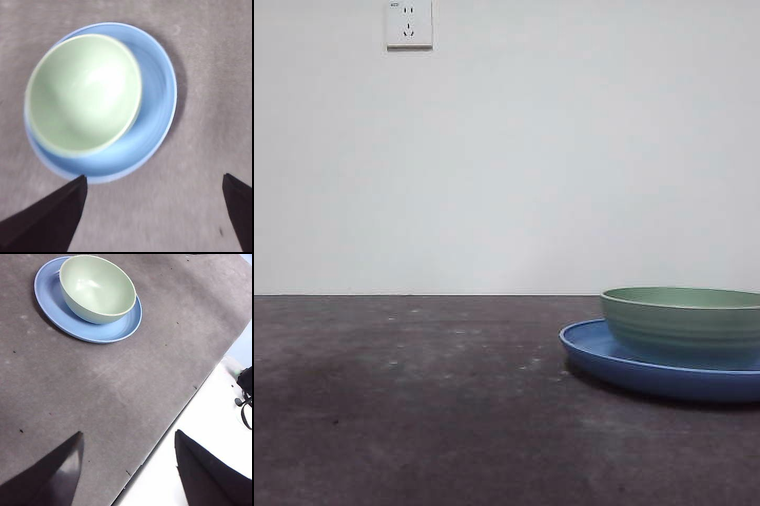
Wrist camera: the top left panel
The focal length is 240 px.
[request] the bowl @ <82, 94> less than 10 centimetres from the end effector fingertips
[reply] No
